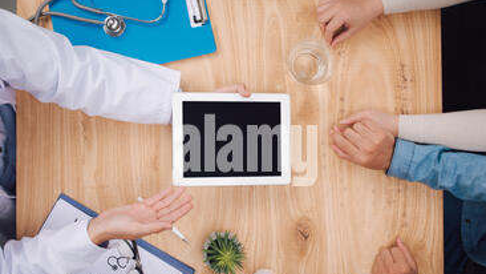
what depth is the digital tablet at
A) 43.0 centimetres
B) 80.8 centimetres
B) 80.8 centimetres
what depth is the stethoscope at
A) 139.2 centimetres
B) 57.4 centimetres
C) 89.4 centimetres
C) 89.4 centimetres
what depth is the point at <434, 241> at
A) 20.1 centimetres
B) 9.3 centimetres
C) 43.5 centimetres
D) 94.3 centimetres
D) 94.3 centimetres
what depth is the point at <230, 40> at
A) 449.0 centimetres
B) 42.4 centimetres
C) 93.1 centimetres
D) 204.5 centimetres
C) 93.1 centimetres
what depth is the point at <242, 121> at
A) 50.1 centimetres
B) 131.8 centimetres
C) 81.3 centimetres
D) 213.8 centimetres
C) 81.3 centimetres
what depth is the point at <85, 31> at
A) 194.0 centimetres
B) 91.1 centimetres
B) 91.1 centimetres
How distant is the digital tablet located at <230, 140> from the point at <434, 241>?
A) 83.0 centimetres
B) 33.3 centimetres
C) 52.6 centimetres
C) 52.6 centimetres
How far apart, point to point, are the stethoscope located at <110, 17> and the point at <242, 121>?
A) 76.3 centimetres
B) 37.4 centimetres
B) 37.4 centimetres
